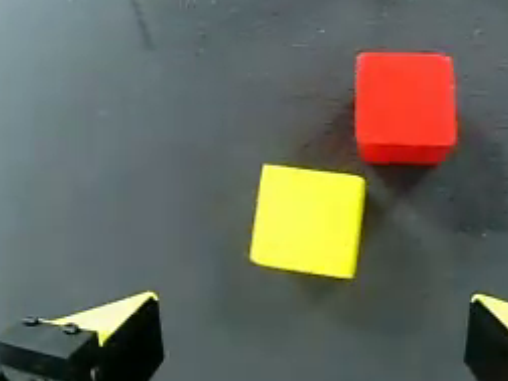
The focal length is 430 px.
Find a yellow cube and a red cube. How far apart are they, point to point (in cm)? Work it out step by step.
Yellow cube: pixel (311, 218), depth ≈ 12.9 cm
Red cube: pixel (404, 103), depth ≈ 13.2 cm
Offset across the image ≈ 4.6 cm
Depth offset = 13.2 - 12.9 = 0.3 cm
Total distance = √(offset across the image² + depth offset²) = √(4.6² + 0.3²) = 4.6 cm
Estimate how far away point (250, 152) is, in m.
0.166
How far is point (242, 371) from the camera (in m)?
0.148
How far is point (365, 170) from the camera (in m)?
0.158
